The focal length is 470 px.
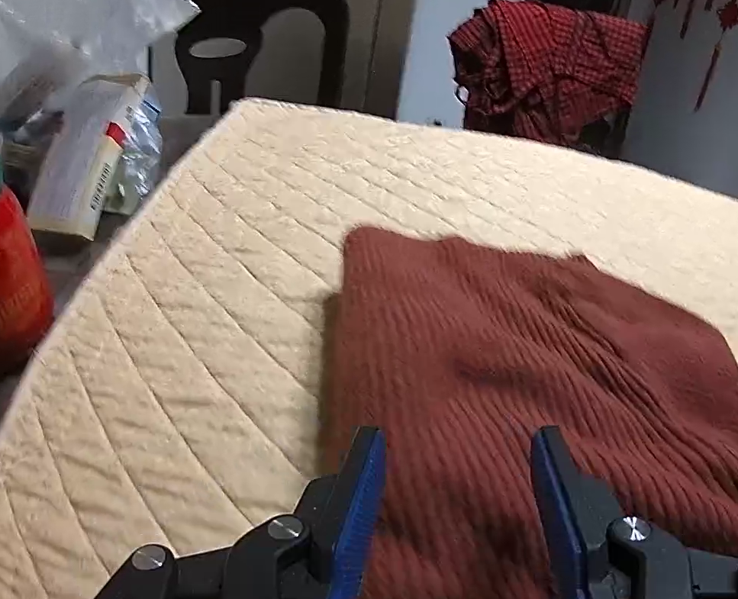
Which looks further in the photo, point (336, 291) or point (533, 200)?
point (533, 200)

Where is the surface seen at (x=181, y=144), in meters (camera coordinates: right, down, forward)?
(-0.208, -0.165, 0.465)

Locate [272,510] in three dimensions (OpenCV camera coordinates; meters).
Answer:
(-0.039, 0.078, 0.164)

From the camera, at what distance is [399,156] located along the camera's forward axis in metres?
0.458

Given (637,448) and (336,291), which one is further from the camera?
(336,291)

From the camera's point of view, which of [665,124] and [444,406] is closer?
[444,406]

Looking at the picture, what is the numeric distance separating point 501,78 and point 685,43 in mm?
2292

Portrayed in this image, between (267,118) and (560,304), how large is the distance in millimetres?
429

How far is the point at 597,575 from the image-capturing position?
6.4 cm

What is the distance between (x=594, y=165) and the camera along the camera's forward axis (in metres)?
0.543

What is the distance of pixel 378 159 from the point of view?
447 mm

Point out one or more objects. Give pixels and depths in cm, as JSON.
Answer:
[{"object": "red checked cloth", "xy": [549, 66], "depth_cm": 98.3}, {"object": "black chair", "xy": [233, 17], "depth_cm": 65.9}, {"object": "rust-brown ribbed knit garment", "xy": [522, 369], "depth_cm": 17.4}]

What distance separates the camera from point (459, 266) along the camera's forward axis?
240mm

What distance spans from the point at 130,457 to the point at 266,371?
0.255ft

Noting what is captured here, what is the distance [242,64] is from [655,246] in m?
0.648

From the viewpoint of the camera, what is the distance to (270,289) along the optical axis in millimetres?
271

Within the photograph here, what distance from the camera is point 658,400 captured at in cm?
16.0

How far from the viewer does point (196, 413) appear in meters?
0.196
